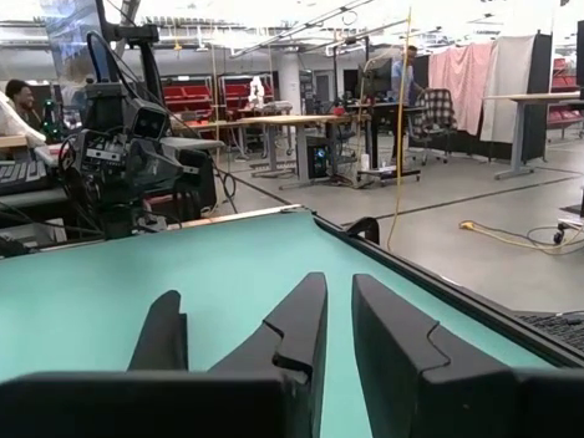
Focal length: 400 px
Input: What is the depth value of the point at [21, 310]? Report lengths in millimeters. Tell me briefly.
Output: The distance from the camera to the point at [21, 310] is 466 mm.
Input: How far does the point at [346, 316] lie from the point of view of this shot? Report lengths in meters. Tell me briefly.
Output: The camera is separated from the point at [346, 316] by 0.421 m.
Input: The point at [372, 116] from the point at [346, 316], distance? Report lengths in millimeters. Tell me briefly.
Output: Measured point to point, the point at [372, 116] and the point at [346, 316] are 3706 mm apart.
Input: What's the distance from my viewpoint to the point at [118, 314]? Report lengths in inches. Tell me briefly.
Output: The estimated depth of the point at [118, 314] from the camera is 17.7 in.
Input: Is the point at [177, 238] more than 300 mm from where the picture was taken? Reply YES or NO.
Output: YES.
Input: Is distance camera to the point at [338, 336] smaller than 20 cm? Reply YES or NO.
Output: NO.
